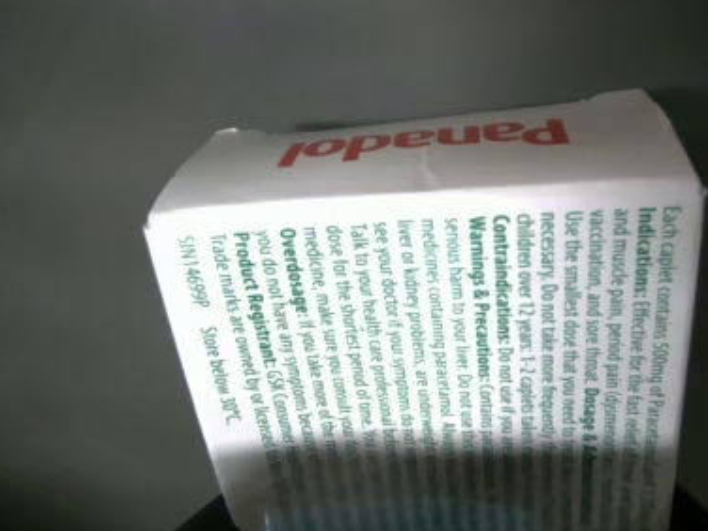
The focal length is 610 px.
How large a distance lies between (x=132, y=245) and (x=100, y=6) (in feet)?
0.116

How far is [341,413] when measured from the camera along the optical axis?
0.068 metres

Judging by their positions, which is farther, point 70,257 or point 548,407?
point 70,257

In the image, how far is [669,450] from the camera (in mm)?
64

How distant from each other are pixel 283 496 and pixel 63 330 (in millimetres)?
59

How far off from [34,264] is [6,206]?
0.034ft

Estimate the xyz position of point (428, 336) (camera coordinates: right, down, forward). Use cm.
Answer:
(0.8, 0.7, 6.3)

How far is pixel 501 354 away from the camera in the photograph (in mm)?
62

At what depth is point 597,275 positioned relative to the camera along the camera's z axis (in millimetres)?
57

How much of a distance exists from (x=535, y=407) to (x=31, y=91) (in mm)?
82

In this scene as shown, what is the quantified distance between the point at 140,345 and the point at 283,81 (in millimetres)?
54

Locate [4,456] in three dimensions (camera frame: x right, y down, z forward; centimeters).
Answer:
(-6.3, 3.5, 12.3)

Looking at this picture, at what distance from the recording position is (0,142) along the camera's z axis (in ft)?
0.323

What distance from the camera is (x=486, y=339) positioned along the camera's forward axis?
2.44 inches

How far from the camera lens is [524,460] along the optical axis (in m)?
0.067

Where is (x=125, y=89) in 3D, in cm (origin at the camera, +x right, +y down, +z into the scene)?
(-3.2, -2.5, 9.2)

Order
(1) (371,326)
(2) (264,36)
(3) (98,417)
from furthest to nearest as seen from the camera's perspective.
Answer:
(3) (98,417) > (2) (264,36) > (1) (371,326)

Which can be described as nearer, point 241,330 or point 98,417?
point 241,330

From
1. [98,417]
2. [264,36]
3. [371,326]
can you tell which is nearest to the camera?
[371,326]

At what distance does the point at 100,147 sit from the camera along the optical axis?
0.318ft

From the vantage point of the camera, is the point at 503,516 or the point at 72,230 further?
the point at 72,230

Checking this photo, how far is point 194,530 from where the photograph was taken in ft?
0.242
